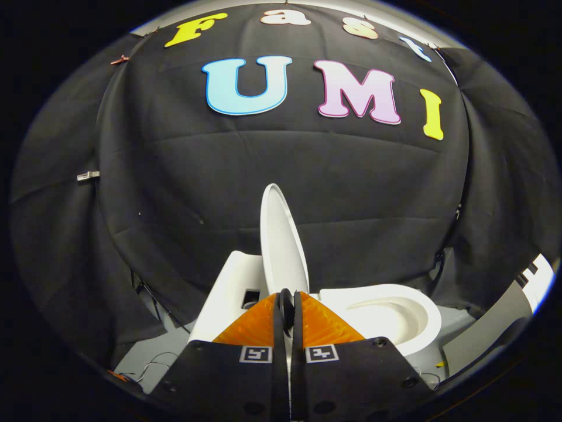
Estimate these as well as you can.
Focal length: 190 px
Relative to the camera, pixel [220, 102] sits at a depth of 0.552 m.
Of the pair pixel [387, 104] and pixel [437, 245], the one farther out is pixel [437, 245].
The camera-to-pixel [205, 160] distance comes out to 0.628 m.
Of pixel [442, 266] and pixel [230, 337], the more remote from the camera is pixel [442, 266].
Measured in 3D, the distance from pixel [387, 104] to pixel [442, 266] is 1.190 m.
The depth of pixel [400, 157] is 0.681 m.
